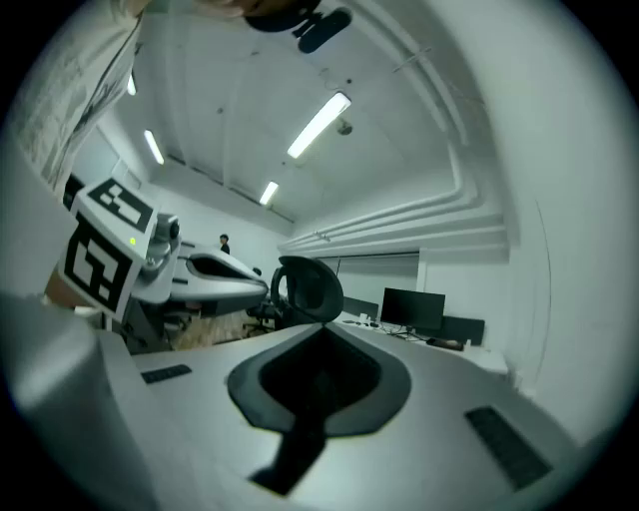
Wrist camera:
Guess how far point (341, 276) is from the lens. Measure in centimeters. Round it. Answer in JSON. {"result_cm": 295}
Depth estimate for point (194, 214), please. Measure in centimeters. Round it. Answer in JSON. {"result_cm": 347}
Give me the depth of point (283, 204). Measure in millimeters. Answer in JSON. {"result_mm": 4454}
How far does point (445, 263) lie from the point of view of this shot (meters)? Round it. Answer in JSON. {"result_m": 1.39}
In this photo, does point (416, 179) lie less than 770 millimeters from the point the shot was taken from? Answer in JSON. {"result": false}
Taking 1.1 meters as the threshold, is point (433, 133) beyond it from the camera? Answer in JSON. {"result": true}
